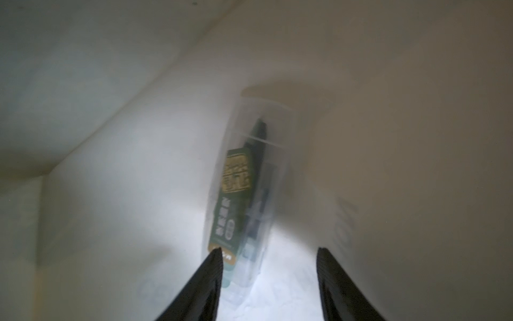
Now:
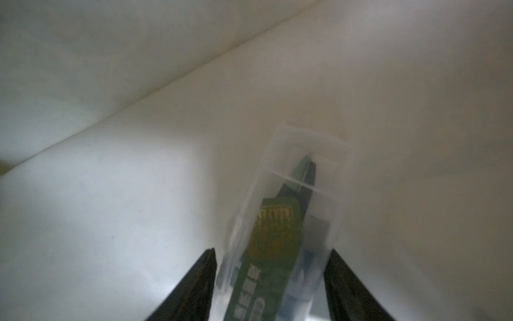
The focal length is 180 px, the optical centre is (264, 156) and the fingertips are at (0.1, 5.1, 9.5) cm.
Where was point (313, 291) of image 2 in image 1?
[274, 218]
